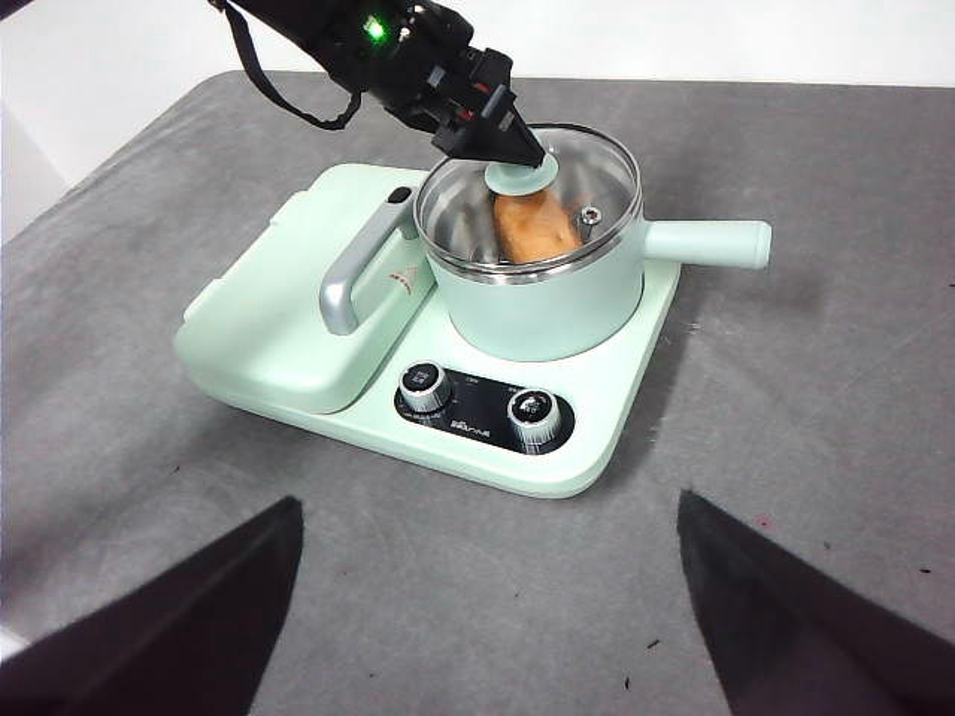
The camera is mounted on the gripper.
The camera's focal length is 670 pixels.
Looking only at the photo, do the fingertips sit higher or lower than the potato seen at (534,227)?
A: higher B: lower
B
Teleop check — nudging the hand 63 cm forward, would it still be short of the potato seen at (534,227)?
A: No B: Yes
A
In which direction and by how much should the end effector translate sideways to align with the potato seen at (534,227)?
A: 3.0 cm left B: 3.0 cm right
B
